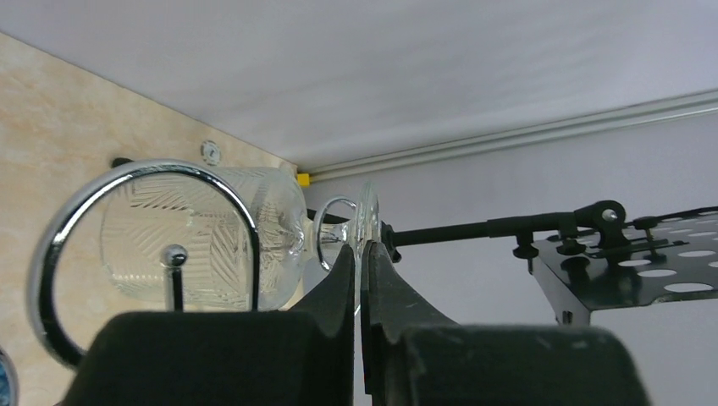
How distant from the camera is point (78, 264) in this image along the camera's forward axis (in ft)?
1.21

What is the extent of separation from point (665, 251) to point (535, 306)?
37.6cm

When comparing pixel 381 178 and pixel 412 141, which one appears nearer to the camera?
pixel 412 141

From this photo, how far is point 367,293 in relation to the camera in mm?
94

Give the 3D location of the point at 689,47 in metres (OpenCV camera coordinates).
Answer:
(0.432, -0.207, 0.482)

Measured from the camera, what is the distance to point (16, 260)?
1.063ft

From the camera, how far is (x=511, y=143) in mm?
716

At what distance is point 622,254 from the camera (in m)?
0.36

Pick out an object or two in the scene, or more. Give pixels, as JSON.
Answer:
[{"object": "wine glass", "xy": [203, 237]}]

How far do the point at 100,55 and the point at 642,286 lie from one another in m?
0.54

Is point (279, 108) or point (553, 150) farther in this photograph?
point (553, 150)

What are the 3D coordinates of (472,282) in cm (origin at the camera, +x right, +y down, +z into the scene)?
(21.2, 15.8, 72.3)

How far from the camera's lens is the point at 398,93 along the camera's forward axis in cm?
54.9

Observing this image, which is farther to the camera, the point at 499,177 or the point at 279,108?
the point at 499,177

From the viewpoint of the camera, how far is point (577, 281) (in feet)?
0.98

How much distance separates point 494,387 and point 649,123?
2.657 feet

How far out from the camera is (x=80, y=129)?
1.279 ft

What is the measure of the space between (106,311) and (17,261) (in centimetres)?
9.7
